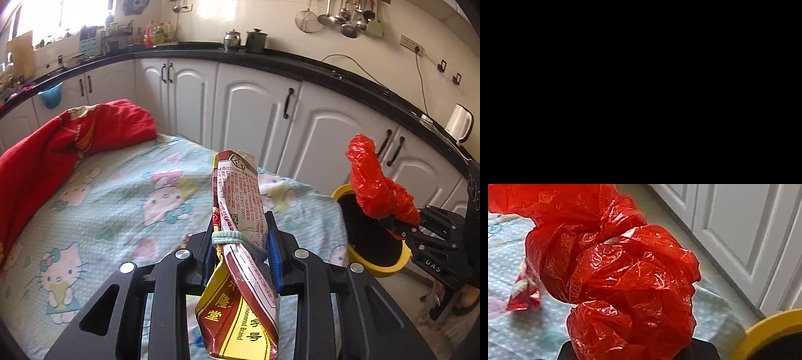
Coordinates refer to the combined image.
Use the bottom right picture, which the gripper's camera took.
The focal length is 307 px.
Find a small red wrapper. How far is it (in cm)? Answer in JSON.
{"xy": [524, 298], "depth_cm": 23.7}
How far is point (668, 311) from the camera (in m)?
0.088
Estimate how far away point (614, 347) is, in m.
0.081
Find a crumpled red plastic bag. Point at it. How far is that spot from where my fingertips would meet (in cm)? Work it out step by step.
Where the fingertips would meet: pixel (640, 325), depth ~ 12.9 cm
Crumpled red plastic bag: pixel (591, 233), depth ~ 10.9 cm
Ahead = object depth - fingertip depth = 10.9 - 12.9 = -2.0 cm
Right of the fingertips ~ -1.8 cm
Down from the fingertips ~ -3.9 cm
Total distance = sqrt(ahead**2 + right**2 + down**2) = sqrt((-2.0)**2 + (-1.8)**2 + (-3.9)**2) = 4.7 cm
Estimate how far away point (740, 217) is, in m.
0.805
